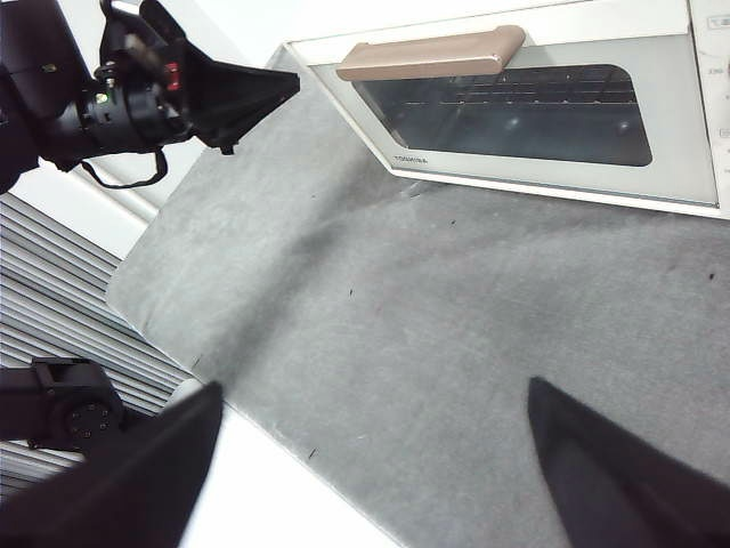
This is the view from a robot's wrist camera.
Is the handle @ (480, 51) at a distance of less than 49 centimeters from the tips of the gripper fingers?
yep
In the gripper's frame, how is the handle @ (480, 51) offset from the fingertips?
right: 5.7 centimeters / up: 8.2 centimeters / forward: 20.0 centimeters
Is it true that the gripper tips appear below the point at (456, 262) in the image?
yep
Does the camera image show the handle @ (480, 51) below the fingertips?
nope
